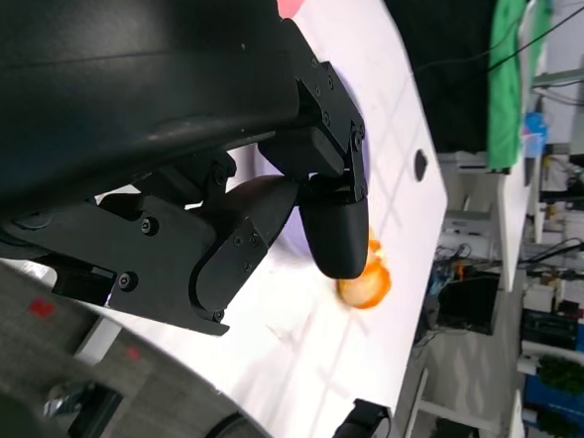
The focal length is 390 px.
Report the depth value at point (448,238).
110.5 in
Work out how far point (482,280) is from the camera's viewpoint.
110.7 in
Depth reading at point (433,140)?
43.0 in
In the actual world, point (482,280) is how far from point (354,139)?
119.4 in
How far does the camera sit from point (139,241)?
3.4 in
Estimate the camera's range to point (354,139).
5.9 in
